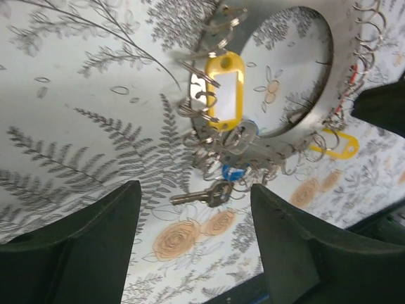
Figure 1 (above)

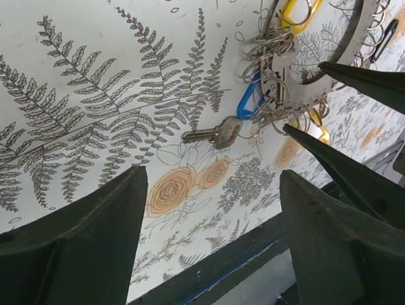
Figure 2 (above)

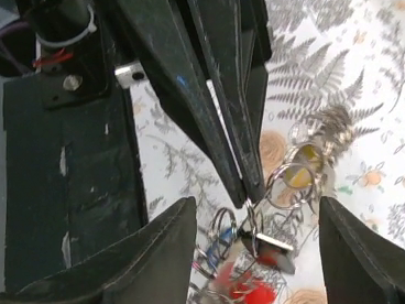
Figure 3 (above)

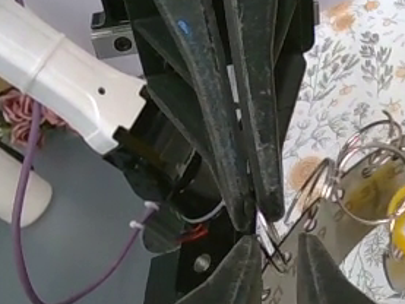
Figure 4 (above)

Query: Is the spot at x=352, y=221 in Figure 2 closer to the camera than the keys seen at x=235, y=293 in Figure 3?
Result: Yes
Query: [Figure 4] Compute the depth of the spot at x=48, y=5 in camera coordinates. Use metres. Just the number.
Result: 0.840
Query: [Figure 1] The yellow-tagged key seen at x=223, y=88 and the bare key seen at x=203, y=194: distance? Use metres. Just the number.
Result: 0.081
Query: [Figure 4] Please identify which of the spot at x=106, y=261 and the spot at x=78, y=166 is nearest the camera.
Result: spot at x=106, y=261
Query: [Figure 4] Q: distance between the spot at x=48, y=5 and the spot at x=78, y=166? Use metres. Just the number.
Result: 0.228
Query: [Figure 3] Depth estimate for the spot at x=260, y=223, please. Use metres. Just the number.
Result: 0.357
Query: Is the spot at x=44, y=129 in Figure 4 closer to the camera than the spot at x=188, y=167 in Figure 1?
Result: No
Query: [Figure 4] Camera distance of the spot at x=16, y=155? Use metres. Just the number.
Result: 0.851
